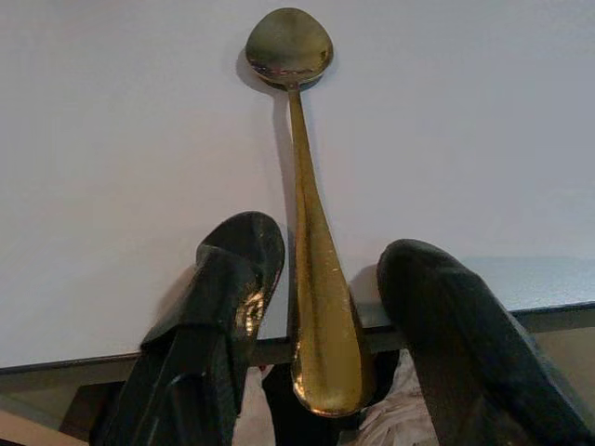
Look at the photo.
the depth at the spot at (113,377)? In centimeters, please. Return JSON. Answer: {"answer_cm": 9.3}
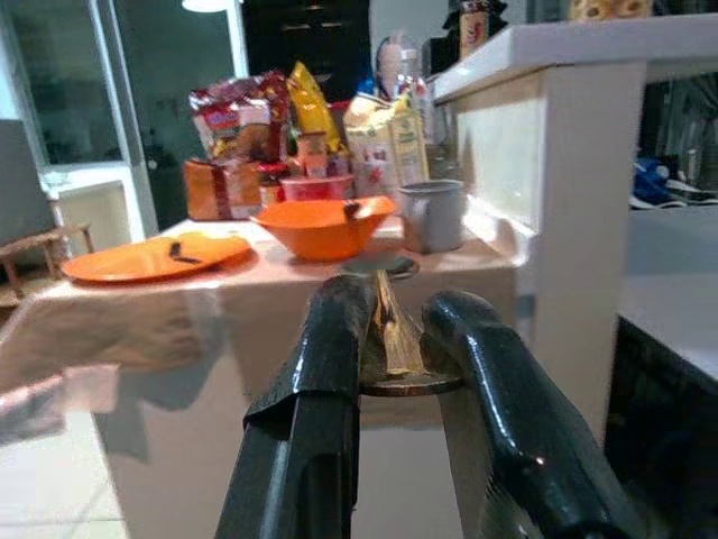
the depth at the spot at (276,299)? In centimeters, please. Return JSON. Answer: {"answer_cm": 51.1}
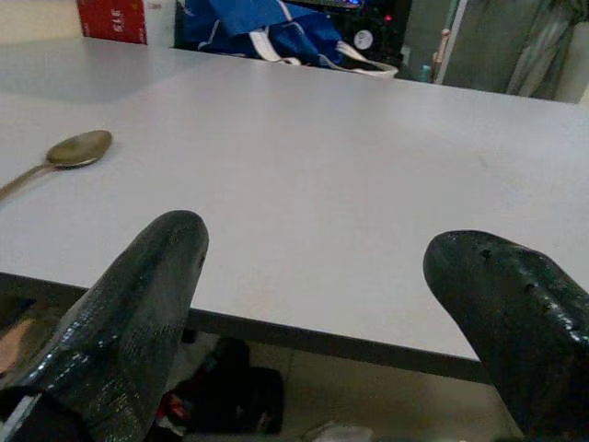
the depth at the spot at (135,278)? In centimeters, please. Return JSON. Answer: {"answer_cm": 6.7}
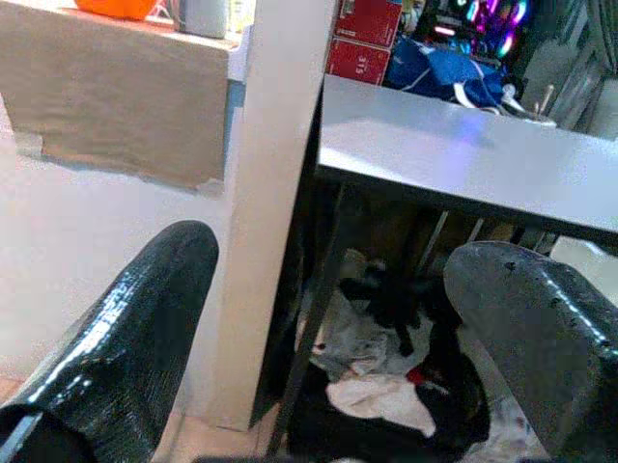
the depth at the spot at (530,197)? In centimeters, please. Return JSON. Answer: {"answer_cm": 47.2}
